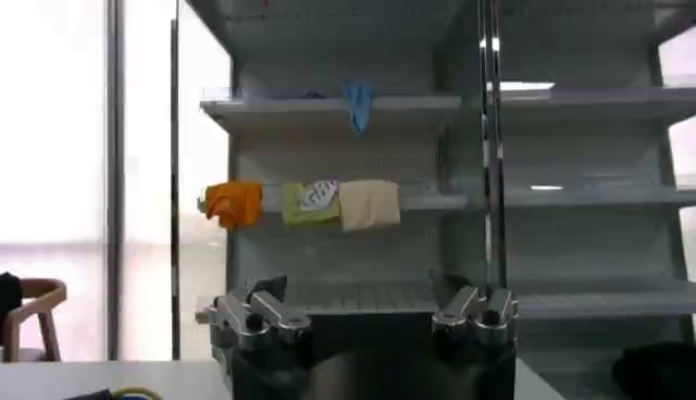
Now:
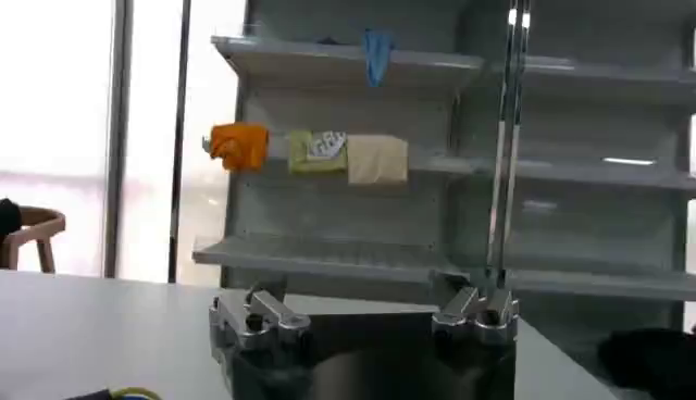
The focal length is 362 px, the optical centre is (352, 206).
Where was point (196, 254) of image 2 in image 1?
[198, 316]
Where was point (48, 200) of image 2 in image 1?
[49, 269]
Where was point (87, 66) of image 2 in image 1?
[83, 137]
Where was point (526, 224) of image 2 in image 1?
[523, 249]
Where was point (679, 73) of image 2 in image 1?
[651, 92]
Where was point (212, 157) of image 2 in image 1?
[208, 216]
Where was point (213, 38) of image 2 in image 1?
[202, 103]
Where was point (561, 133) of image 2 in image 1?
[545, 157]
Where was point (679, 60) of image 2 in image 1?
[648, 77]
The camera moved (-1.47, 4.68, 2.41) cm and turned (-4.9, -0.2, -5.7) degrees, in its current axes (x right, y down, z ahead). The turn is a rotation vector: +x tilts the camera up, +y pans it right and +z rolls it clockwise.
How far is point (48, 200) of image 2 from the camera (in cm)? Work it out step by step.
In image 1: (49, 269)
Lens distortion: small
Without the rotation = (49, 269) rotated by (4.9, 0.2, 5.7) degrees = (50, 208)
Parallax in y = 208 - 200 = 8 px, too small to triangulate
Depth: about 184.2 cm
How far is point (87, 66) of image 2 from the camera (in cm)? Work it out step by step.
In image 1: (83, 137)
Lens distortion: small
Without the rotation = (83, 137) rotated by (4.9, 0.2, 5.7) degrees = (89, 77)
Parallax in y = 77 - 66 = 11 px
Pixels from centre = 77 - 206 = -129 px
Depth = (focal length * move down - pixels from centre * move ahead) / parallax = (362 * 4.68 - (-129) * 2.41) / 11 = (1694.16 - (-310.89)) / 11 = 2005.05 / 11 = 182.3 cm
